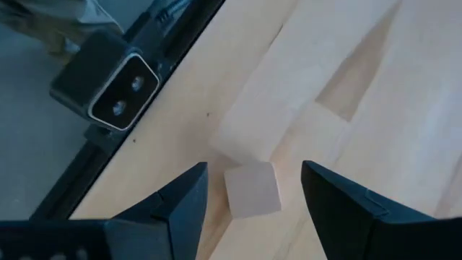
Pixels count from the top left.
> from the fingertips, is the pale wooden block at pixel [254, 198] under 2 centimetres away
no
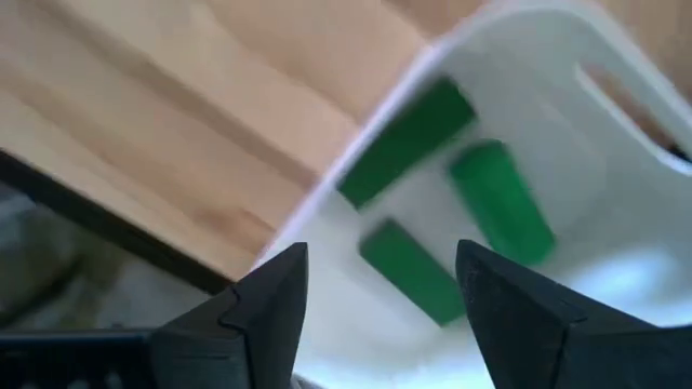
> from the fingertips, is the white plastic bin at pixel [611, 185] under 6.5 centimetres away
no
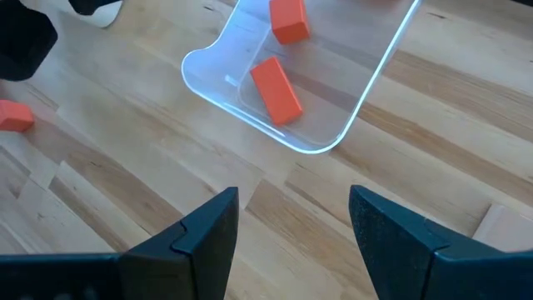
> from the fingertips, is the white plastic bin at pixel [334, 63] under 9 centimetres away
no
